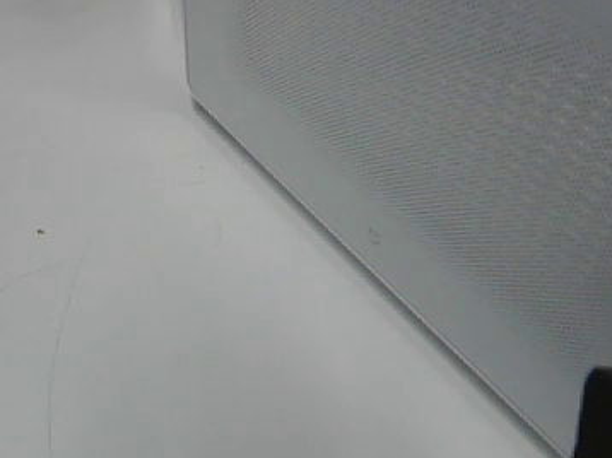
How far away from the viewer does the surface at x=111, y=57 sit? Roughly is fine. 58 cm.
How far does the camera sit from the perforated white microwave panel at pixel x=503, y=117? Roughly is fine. 32 cm.
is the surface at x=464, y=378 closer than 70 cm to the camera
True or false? True.
